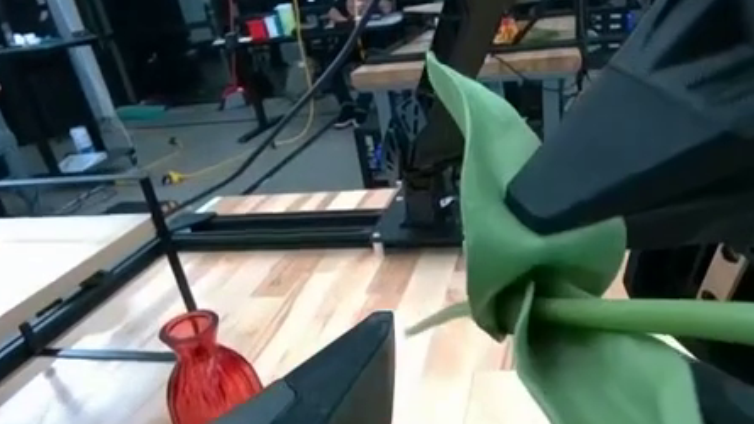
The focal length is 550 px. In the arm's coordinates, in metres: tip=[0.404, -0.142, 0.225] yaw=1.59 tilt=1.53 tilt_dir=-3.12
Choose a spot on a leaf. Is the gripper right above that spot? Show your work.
Leaf: at (605, 421)
Going straight down, the gripper lands at: (489, 334)
Gap right in the image ≈ 0.017 m
Gap up in the image ≈ -0.025 m
Image right, in the arm's axes = (cos(yaw), sin(yaw)) = (cos(1.59), sin(1.59)) = (-0.019, 1.000)
Image up, in the arm's axes = (-sin(yaw), cos(yaw)) = (-1.000, -0.019)
Move = gap right × image right + gap up × image up = 0.017 × (-0.019, 1.000) + (-0.025) × (-1.000, -0.019) = (0.025, 0.017) m
New position = tip + move = (0.404, -0.142) + (0.025, 0.017) = (0.429, -0.125) m
Length of the move = √(0.025² + 0.017²) = 0.030 m
Lined up (within 0.02 m)? 0.030 ≥ 0.02, so no
